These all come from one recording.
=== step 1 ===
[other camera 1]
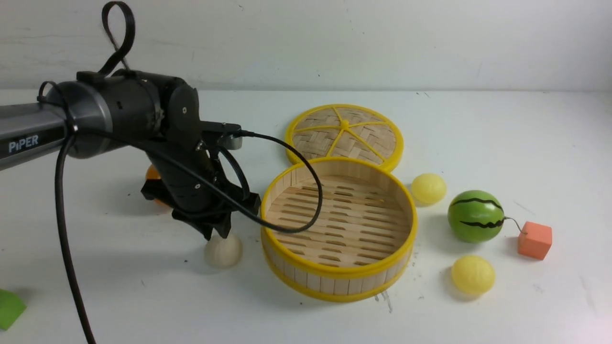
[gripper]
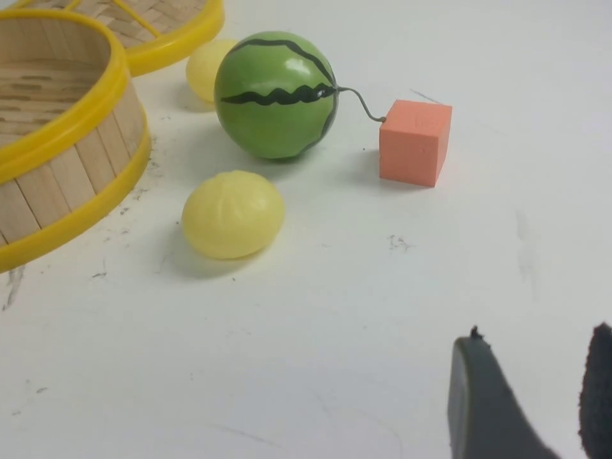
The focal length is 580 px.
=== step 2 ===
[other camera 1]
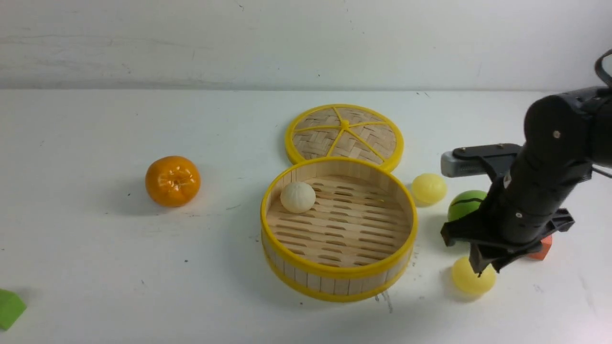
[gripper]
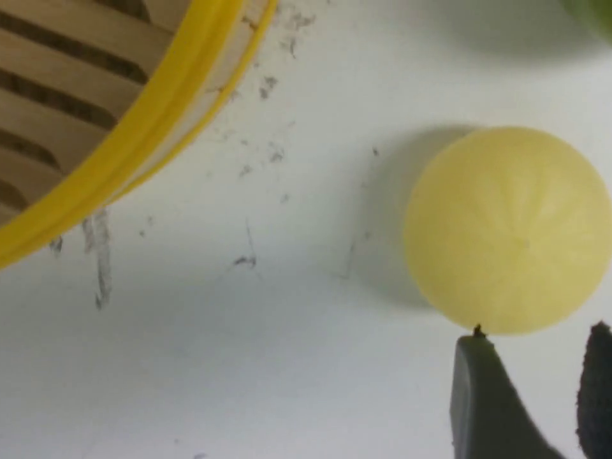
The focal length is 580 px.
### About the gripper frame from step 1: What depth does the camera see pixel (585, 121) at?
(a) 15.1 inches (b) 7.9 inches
(a)

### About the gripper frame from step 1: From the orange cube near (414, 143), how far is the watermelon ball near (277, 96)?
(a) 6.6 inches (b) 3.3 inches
(b)

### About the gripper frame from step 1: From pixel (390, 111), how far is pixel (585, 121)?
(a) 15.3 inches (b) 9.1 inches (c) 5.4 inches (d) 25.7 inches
(c)

